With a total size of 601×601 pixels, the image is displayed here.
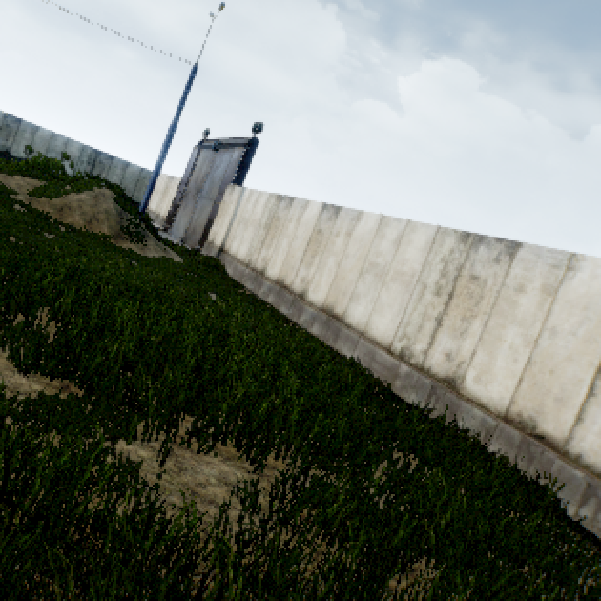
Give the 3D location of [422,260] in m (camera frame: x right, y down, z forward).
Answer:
(2.65, -0.91, 13.60)

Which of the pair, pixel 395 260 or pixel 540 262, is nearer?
pixel 540 262

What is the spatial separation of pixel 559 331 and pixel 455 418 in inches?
87.9

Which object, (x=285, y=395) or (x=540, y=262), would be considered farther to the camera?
(x=540, y=262)

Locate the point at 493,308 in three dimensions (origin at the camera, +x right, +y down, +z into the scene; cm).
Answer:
(346, 12, 1133)

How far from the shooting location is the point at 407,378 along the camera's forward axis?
41.9ft

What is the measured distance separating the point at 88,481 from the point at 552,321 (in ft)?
26.1

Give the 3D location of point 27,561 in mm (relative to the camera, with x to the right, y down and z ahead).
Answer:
(-1484, 1412, 3283)

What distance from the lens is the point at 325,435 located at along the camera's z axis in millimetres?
7742

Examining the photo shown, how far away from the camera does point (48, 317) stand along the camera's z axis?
325 inches

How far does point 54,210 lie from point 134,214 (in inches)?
113

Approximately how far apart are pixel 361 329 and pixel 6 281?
823 centimetres

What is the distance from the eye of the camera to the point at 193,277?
19.3 meters

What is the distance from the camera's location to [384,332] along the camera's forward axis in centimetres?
1403

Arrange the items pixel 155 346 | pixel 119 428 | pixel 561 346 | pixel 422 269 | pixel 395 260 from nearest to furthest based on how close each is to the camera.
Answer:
pixel 119 428
pixel 155 346
pixel 561 346
pixel 422 269
pixel 395 260

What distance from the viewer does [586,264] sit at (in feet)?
32.4

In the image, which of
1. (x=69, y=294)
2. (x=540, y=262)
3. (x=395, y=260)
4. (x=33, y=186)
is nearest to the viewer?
(x=69, y=294)

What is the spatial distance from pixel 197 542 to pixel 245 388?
3.39m

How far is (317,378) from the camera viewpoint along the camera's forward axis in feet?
31.7

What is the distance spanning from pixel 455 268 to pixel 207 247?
17.7m

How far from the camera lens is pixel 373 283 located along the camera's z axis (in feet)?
49.4

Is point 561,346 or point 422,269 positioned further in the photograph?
point 422,269

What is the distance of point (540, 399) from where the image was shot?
9866mm
